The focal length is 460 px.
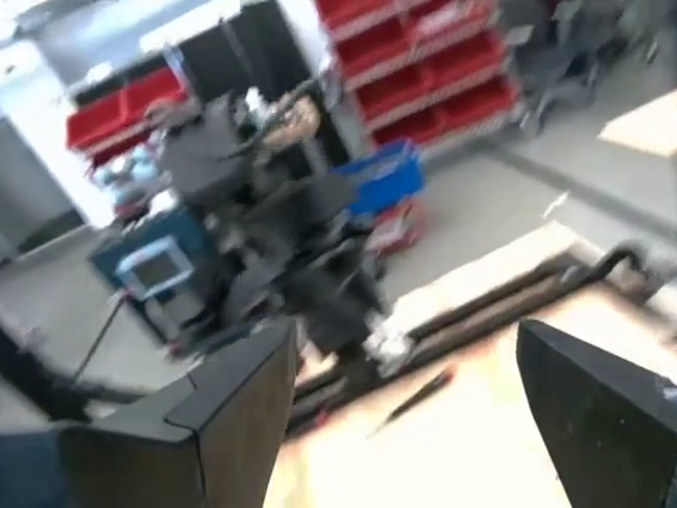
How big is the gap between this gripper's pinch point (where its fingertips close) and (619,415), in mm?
49

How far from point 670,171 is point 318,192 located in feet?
8.342

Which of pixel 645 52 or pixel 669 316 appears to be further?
pixel 645 52

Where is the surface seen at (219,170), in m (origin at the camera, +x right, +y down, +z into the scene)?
(-0.092, -0.065, 0.361)

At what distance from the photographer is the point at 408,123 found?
345.5 centimetres

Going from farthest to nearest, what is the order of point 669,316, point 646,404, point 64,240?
point 64,240 → point 669,316 → point 646,404

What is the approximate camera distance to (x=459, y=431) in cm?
54.3

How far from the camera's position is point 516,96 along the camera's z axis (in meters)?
3.377

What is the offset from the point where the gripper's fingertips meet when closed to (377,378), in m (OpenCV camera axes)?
(0.040, 0.163, 0.553)

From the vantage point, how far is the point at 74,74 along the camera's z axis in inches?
189.07

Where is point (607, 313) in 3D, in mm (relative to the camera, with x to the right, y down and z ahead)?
(358, 80, 583)

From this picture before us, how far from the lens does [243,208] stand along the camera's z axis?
1.364 ft

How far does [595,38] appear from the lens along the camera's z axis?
3.478m

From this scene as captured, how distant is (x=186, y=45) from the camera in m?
3.992

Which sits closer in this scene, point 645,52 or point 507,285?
point 507,285

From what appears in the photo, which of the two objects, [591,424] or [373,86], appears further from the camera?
[373,86]

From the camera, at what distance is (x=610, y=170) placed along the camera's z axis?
250.3cm

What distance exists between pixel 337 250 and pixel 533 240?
486mm

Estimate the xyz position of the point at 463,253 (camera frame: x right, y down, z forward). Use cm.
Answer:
(67.8, -0.4, 243.7)

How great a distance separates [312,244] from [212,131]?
13.0cm

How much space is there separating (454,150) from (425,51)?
896mm

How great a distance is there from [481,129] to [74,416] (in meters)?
3.444

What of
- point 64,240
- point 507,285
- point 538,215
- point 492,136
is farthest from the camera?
point 64,240

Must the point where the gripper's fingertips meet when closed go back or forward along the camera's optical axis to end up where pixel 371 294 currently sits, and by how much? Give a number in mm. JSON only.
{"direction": "forward", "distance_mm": 361}

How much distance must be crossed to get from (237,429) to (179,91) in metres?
4.287

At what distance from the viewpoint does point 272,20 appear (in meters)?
3.779

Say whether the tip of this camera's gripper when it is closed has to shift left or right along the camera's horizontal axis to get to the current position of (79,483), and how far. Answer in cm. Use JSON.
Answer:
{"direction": "left", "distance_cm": 3.8}
